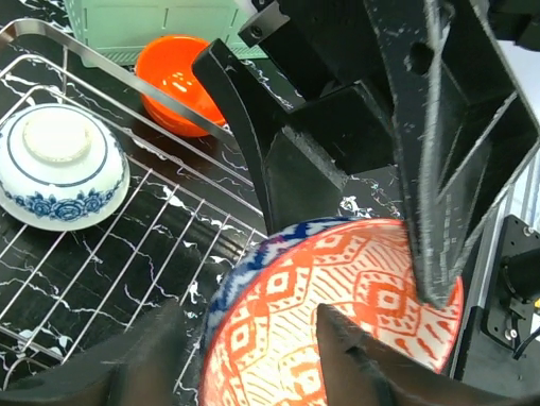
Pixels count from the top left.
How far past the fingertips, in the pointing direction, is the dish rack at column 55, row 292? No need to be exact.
5 inches
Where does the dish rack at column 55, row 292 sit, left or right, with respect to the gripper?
left
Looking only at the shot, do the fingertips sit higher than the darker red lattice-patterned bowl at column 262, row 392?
yes
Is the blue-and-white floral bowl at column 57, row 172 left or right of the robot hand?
left
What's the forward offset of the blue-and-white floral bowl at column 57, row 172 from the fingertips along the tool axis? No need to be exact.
7 inches
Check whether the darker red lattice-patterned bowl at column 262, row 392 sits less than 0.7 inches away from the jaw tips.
no
